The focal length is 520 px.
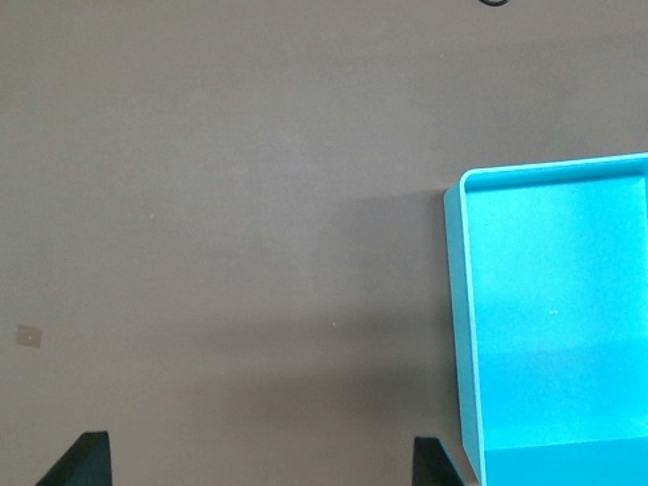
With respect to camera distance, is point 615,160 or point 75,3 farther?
point 75,3

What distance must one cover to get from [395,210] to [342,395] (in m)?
0.22

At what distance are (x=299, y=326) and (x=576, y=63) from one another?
0.42 meters

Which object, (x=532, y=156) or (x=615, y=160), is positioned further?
(x=532, y=156)

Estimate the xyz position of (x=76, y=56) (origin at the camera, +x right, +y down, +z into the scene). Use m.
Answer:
(-0.278, -0.209, 0.571)

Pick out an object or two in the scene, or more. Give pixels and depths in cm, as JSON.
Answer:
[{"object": "bin", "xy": [563, 473], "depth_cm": 52.5}]

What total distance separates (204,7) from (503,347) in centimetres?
50.4

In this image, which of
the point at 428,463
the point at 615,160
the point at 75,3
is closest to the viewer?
the point at 428,463

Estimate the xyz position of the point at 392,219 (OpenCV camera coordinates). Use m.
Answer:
(0.076, -0.025, 0.578)

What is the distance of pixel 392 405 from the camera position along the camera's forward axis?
1.903 ft

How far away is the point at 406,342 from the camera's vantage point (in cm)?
58.0

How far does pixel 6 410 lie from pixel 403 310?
1.552 ft

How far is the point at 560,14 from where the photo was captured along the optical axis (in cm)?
57.9

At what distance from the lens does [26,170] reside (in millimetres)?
571

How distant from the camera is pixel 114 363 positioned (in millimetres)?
574

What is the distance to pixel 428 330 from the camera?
0.58 m

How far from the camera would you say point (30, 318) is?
572 millimetres

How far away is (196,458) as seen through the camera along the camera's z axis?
1.893 ft
